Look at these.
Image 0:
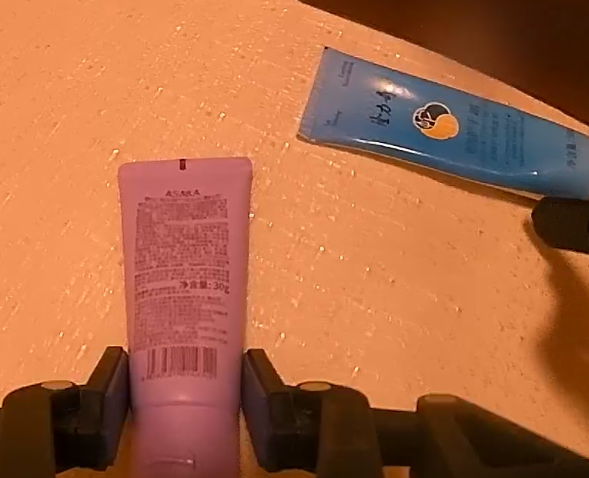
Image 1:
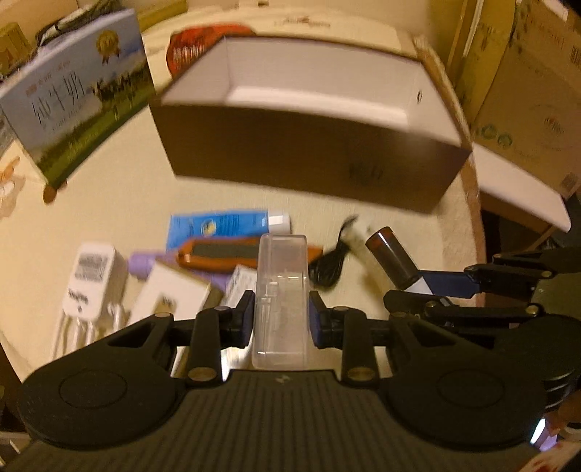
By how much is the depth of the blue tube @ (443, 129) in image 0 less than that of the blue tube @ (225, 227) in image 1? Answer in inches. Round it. 3
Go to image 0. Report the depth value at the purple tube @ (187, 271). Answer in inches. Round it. 6
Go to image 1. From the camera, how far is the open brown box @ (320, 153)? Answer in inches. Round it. 10
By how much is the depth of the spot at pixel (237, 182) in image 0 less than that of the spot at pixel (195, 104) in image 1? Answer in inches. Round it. 2
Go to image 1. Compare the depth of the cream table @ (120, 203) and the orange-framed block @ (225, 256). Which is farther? cream table
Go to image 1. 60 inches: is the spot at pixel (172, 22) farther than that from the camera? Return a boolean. false
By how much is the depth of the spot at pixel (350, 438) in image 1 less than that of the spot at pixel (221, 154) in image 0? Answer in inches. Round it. 6
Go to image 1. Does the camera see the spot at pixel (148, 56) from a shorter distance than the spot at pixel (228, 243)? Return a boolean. false
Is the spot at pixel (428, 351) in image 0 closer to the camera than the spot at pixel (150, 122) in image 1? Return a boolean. true
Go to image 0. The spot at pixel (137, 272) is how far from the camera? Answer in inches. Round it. 6
